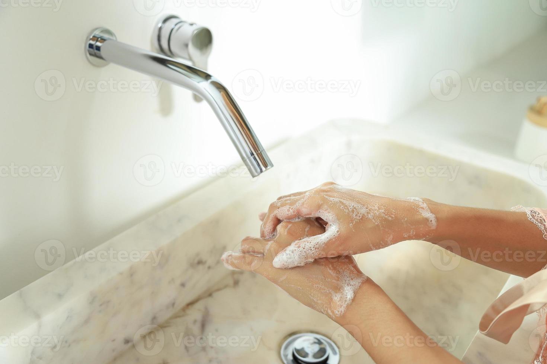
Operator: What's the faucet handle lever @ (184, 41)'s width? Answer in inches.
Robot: Around 1.8 in across.
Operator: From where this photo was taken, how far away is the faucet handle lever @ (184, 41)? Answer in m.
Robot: I'd estimate 0.824 m.
